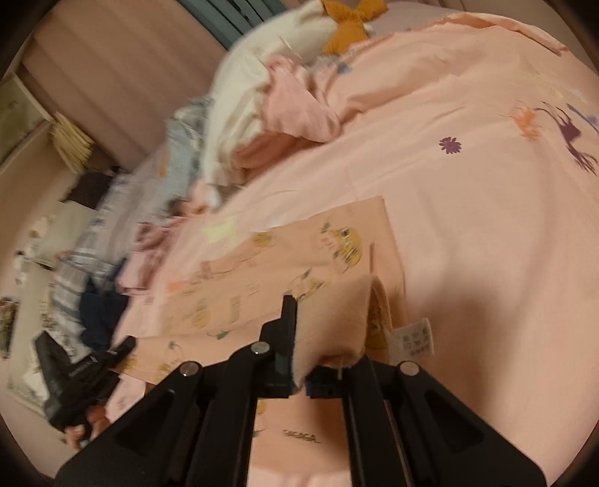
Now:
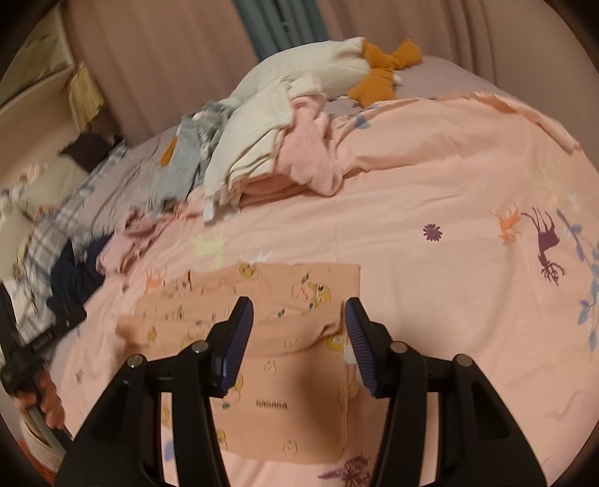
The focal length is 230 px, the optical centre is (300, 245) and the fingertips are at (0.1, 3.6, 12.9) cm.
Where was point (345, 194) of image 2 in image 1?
[347, 134]
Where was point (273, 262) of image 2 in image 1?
[288, 222]
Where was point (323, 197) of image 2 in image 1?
[324, 144]
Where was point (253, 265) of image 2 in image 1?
[268, 232]
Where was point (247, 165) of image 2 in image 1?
[236, 134]
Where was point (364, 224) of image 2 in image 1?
[375, 156]
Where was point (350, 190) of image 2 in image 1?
[351, 130]
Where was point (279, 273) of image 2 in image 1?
[296, 231]
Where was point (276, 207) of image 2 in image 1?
[279, 169]
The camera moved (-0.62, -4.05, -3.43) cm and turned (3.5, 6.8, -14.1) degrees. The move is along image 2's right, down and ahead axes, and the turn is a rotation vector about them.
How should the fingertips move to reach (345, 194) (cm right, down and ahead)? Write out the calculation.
Same point in image 1: (347, 134)
Lens distortion: too large to triangulate
Depth by eye ≈ 33.1 cm
Right of the camera ≈ 6.7 cm
Down from the camera ≈ -7.5 cm
From the fingertips = (right, down, depth) - fingertips = (6.7, -7.5, 33.1) - (0.1, 3.6, 12.9) = (6.6, -11.1, 20.2) cm
Is that point where the fingertips would close? no
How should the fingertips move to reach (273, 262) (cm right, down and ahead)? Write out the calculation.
Same point in image 1: (288, 222)
Lens distortion: small
With the camera's turn undone = (288, 222) rotated by (-3.5, -6.8, 14.1) degrees = (265, 230)
Parallax in y = 230 - 262 = -32 px
Pixels from centre = 230 - 245 = -15 px
Depth = (focal length × move down - pixels from centre × move ahead) / parallax = (230 × (-4.05) - (-15) × (-3.43)) / (-32) = (-931.5 - 51.45) / (-32) = -982.95 / (-32) = 30.7 cm
Right of the camera = (x - centre x) × depth / focal length = (273 - 300) × 30.7 / 230 = -3.6 cm
Down from the camera = (y - centre y) × depth / focal length = (262 - 245) × 30.7 / 230 = 2.3 cm
From the fingertips = (right, down, depth) - fingertips = (-3.6, 2.3, 30.7) - (0.1, 3.6, 12.9) = (-3.7, -1.3, 17.8) cm
Is that point where the fingertips would close? no
